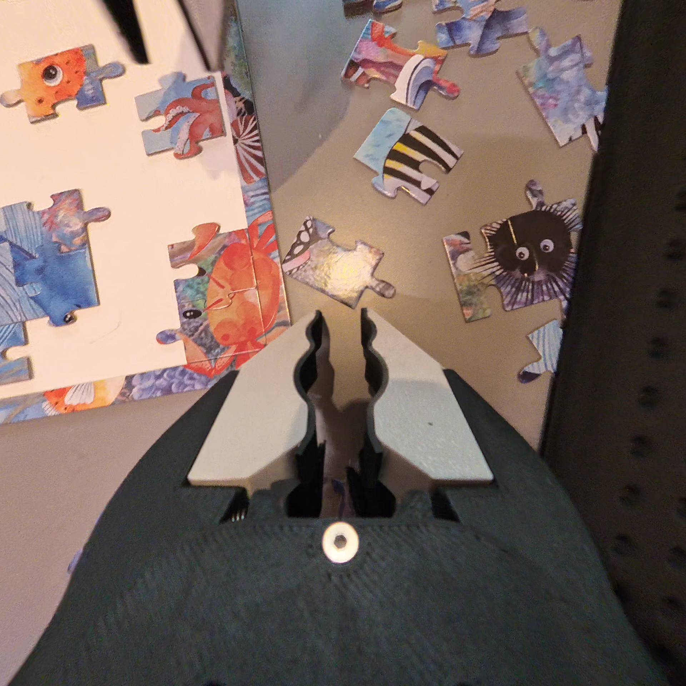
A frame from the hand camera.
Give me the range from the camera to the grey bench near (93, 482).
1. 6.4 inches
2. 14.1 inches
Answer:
1.
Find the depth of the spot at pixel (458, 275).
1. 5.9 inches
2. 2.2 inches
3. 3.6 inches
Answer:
1.
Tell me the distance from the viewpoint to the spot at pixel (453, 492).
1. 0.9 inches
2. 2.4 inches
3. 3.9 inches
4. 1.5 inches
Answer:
2.
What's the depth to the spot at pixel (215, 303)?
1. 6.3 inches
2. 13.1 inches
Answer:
1.
